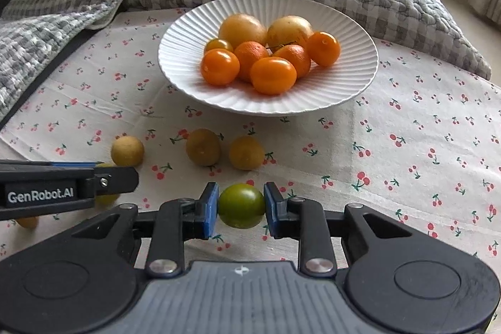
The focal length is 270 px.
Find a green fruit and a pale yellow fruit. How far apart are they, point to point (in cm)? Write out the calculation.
Green fruit: at (241, 202), depth ≈ 12.8 cm
Pale yellow fruit: at (237, 29), depth ≈ 24.8 cm
Offset in the image plane ≈ 13.4 cm
Depth offset = 24.8 - 12.8 = 12.0 cm
Straight-line distance = √(offset in the image plane² + depth offset²) = √(13.4² + 12.0²) = 18.0 cm
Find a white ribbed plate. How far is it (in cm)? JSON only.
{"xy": [328, 87], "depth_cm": 21.5}
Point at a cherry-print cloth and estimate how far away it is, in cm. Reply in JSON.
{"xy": [431, 146], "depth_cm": 20.6}
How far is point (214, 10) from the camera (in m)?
0.296
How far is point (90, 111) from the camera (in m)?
0.250
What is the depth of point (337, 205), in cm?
17.5
